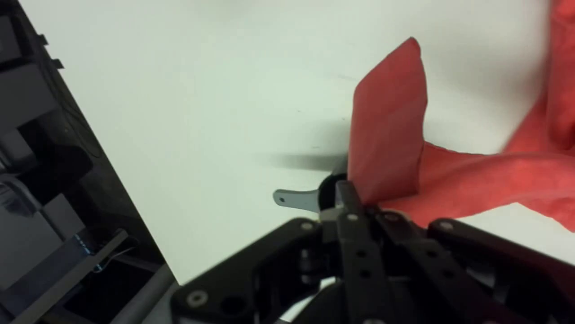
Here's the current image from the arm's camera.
(1) Checking: how far is the spot at pixel <478, 41> from my camera right now? A rough figure will do. Tell me briefly.
Solution: 30 centimetres or so.
(2) Checking: how far is the spot at pixel <15, 34> from my camera right now? A rough figure will do. Tell me briefly.
Solution: 223 centimetres or so.
(3) Checking: how far is the spot at pixel <15, 17> from my camera right now? A rough figure will do. Tell me briefly.
Solution: 221 centimetres or so.
